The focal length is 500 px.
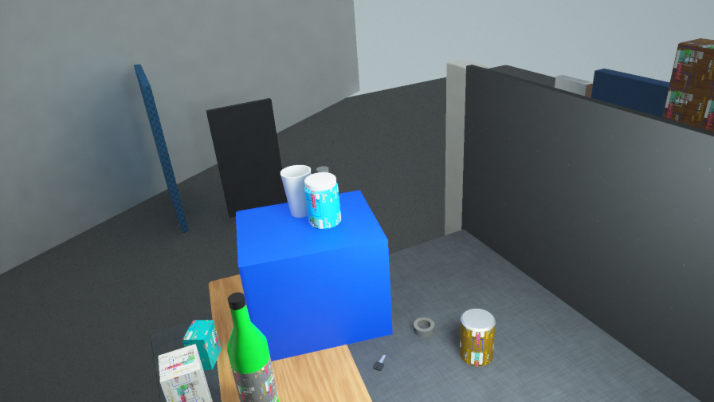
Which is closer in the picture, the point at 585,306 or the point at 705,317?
the point at 705,317

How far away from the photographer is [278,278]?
3.541ft

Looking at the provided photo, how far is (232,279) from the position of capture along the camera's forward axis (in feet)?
4.845

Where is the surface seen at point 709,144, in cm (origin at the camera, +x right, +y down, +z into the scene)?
(59.9, -9.5, 85.3)

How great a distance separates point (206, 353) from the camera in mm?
1141

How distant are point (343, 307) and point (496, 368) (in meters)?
0.364

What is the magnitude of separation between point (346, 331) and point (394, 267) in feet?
1.098

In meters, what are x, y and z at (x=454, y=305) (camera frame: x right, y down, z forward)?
(0.253, 0.272, 1.304)

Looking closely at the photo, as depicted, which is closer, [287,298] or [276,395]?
[276,395]

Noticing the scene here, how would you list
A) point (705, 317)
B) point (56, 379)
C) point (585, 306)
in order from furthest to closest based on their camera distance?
1. point (56, 379)
2. point (585, 306)
3. point (705, 317)

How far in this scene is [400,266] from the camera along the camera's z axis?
1.478 m

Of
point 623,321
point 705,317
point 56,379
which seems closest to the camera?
point 705,317

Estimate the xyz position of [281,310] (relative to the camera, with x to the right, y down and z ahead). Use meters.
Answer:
(-0.168, 0.244, 1.119)

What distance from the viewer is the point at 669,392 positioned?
40.27 inches

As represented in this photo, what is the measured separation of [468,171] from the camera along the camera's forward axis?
1.526m

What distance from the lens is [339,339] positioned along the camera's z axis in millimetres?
1195

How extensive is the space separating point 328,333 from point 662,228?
2.415ft

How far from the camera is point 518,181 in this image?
52.22 inches

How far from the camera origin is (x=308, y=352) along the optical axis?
3.904 ft

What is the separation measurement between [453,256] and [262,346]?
73.1 centimetres

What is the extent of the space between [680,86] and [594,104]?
4.417 ft

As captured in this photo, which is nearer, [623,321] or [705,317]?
[705,317]

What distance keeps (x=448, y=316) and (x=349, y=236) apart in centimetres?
35.8
